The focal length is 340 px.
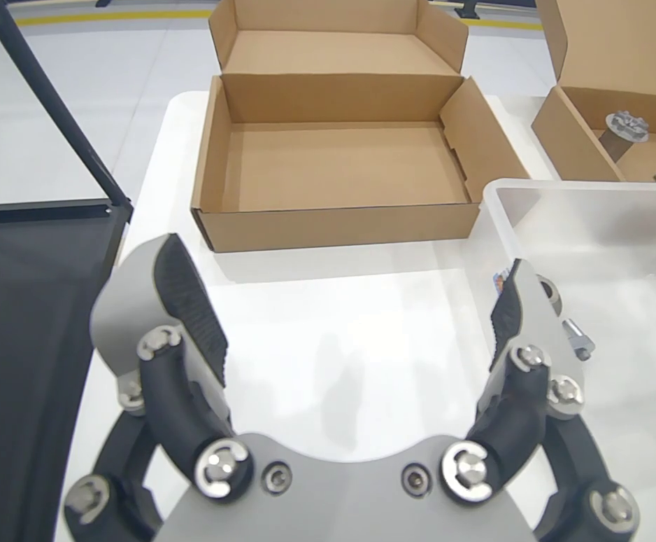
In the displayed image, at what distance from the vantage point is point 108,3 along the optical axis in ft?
4.961

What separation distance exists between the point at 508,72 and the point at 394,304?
1756 mm

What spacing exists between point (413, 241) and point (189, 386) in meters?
0.306

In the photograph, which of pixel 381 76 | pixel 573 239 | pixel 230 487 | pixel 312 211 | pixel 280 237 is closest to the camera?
pixel 230 487

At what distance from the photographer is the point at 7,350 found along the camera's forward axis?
39.0 cm

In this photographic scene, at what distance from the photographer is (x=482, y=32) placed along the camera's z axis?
169.9cm

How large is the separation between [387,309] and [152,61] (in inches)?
61.78

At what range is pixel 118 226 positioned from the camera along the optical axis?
479 mm

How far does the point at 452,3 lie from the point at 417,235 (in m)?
2.108

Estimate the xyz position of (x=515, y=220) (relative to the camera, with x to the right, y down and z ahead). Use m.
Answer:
(0.185, -0.049, 0.323)

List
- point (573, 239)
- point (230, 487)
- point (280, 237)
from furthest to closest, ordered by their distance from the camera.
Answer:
point (573, 239) > point (280, 237) > point (230, 487)

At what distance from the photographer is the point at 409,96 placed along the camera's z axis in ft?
1.387

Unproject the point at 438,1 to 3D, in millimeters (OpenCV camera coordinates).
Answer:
(612, -1493, 1703)

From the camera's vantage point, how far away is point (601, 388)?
0.294 m

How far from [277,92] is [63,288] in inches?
14.78

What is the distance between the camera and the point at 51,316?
1.349ft

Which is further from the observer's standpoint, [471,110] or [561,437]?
[471,110]

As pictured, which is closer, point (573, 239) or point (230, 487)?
point (230, 487)

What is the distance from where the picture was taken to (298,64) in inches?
16.62

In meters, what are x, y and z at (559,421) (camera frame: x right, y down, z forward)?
(0.056, 0.037, 0.081)

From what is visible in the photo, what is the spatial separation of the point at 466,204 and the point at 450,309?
0.328ft

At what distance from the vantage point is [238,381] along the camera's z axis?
0.274 meters
